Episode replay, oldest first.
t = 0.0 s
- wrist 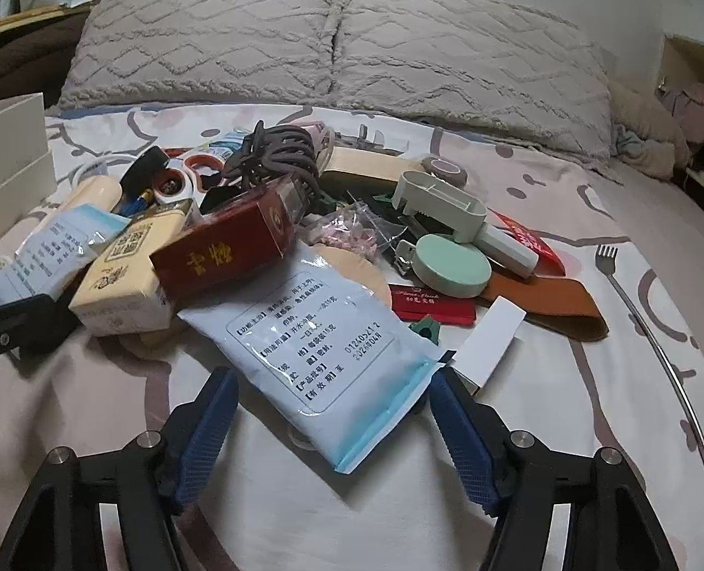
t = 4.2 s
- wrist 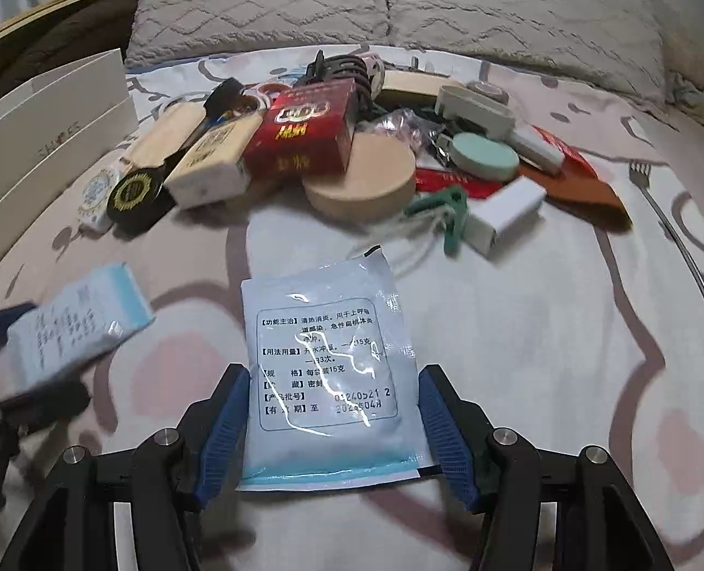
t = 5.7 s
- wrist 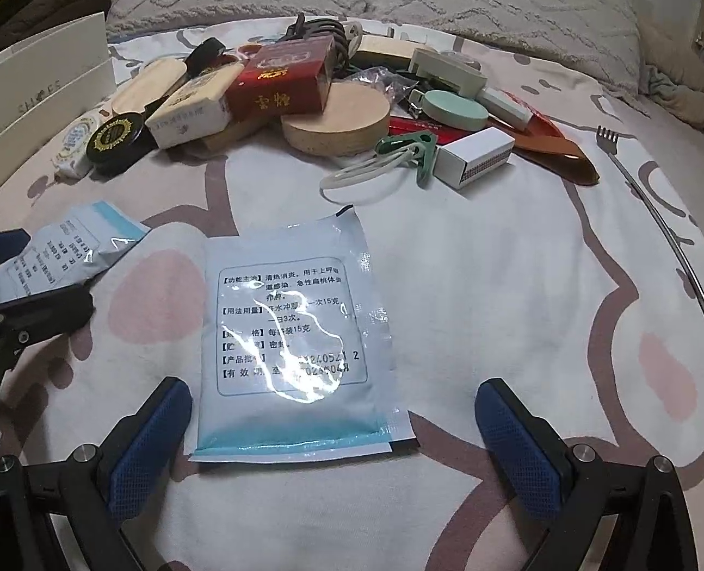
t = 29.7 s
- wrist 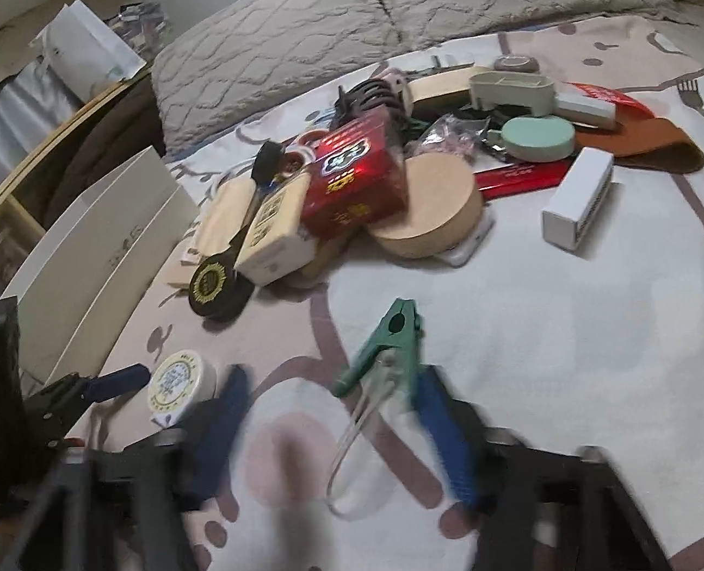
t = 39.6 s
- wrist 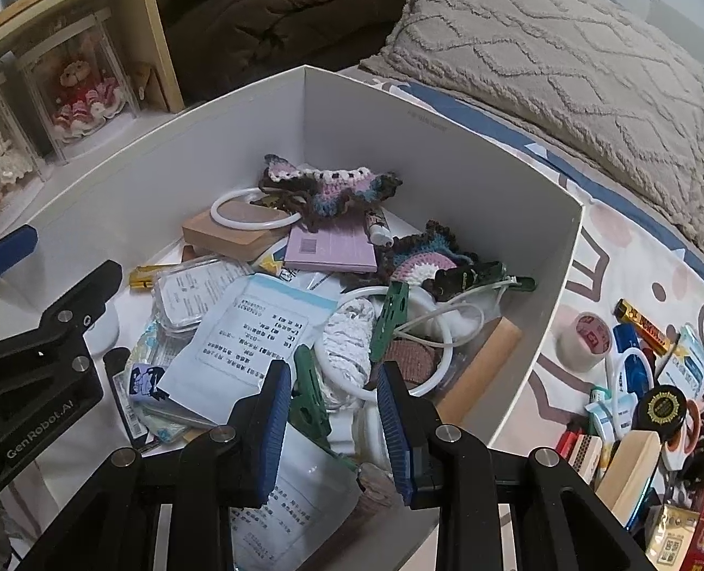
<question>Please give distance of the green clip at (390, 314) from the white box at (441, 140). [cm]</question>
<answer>13.6 centimeters</answer>
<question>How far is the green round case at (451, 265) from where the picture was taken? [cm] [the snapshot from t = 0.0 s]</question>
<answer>18.7 centimeters</answer>
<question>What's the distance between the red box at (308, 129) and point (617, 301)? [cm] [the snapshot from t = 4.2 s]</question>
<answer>19.3 centimeters</answer>
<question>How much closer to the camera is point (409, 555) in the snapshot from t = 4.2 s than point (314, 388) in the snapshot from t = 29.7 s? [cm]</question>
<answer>6.6 centimeters</answer>
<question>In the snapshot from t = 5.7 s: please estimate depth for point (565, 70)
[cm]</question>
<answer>33.2 centimeters</answer>
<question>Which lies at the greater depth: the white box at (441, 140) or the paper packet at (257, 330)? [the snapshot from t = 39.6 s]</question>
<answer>the white box</answer>
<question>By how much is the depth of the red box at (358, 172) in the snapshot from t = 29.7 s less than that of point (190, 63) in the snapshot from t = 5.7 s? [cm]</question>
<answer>6.3 centimeters</answer>
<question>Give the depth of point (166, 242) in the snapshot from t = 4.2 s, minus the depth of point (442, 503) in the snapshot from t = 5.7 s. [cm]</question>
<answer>9.8 centimeters</answer>
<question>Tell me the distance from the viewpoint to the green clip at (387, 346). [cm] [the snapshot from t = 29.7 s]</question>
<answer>13.7 centimeters</answer>
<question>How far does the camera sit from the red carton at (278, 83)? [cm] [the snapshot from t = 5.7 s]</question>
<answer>15.8 centimeters</answer>
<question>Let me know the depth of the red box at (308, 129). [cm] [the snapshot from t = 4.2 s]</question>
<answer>16.8 centimeters</answer>
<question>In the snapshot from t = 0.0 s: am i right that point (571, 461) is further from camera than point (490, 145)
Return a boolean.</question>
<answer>false</answer>
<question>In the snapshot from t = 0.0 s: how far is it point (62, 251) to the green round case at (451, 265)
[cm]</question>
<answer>21.6 centimeters</answer>
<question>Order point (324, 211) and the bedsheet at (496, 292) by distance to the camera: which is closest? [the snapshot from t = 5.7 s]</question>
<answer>the bedsheet at (496, 292)</answer>
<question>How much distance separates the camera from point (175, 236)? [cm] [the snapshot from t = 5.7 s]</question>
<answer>13.5 centimeters</answer>
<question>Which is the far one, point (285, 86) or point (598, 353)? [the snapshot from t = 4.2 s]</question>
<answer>point (285, 86)</answer>
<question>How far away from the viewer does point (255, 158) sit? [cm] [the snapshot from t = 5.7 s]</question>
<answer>17.5 centimeters</answer>
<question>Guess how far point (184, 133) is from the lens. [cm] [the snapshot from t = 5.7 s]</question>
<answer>16.9 centimeters</answer>
